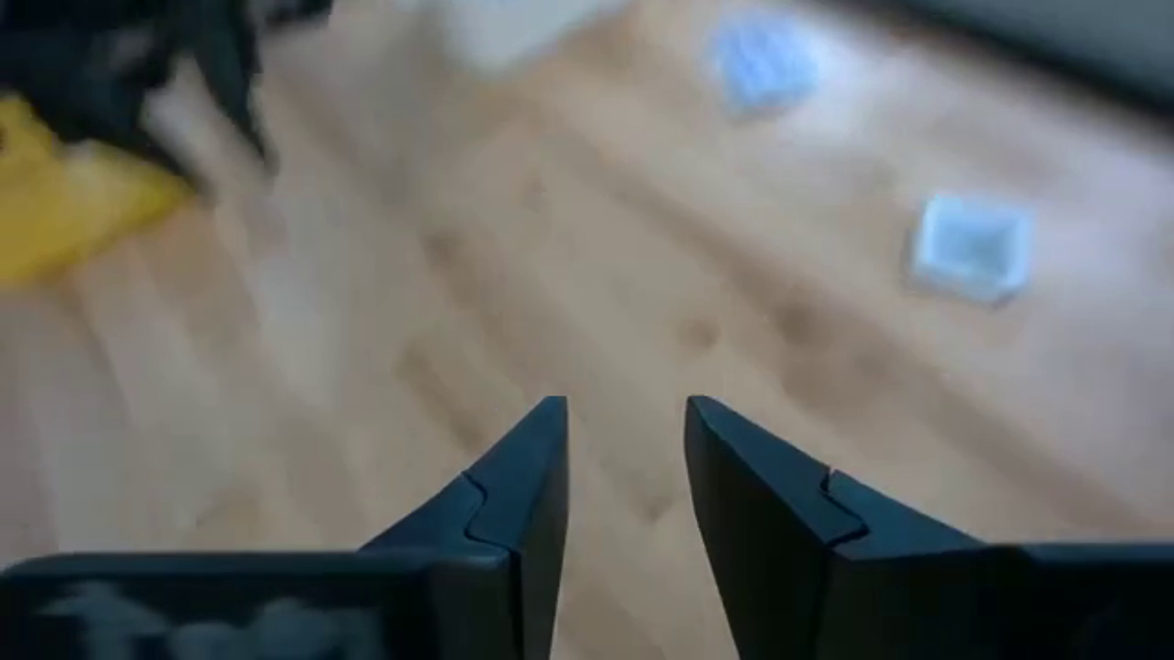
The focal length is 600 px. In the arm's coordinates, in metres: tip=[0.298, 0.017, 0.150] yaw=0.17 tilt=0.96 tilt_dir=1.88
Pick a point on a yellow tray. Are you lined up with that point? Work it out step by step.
Yellow tray: pixel (83, 193)
Going straight down, the gripper lands at: (688, 591)
Offset right in the image ≈ -0.350 m
Offset up in the image ≈ 0.229 m
Image right, in the arm's axes = (cos(yaw), sin(yaw)) = (cos(0.17), sin(0.17)) = (0.986, 0.169)
Image up, in the arm's axes = (-sin(yaw), cos(yaw)) = (-0.169, 0.986)
Move = offset right · image right + offset up · image up = -0.350 · (0.986, 0.169) + 0.229 · (-0.169, 0.986) = (-0.384, 0.167) m
Goal = tip + move = (0.298, 0.017) + (-0.384, 0.167) = (-0.086, 0.184) m
Distance to move = √((-0.384)² + 0.167²) = 0.419 m
Lined up (within 0.02 m)? 0.419 ≥ 0.02, so no
